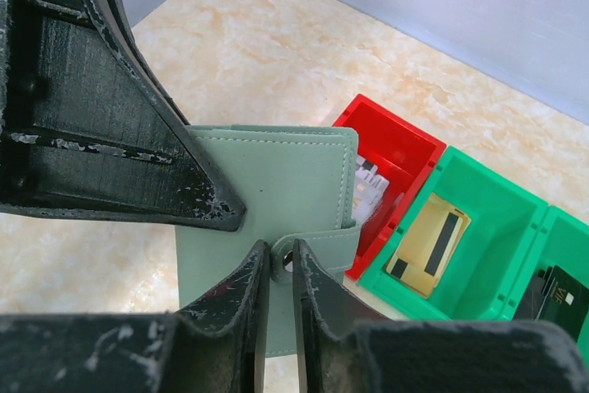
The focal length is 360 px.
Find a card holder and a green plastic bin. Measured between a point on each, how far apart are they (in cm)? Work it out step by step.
Card holder: pixel (285, 166), depth ≈ 14.3 cm
Green plastic bin: pixel (506, 211), depth ≈ 40.7 cm
Offset in the image plane ≈ 25.1 cm
Depth offset = 40.7 − 14.3 = 26.4 cm
Total distance = √(offset in the image plane² + depth offset²) = √(25.1² + 26.4²) = 36.4 cm
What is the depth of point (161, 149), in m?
0.125
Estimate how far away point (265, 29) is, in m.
0.573
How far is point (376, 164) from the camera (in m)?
0.470
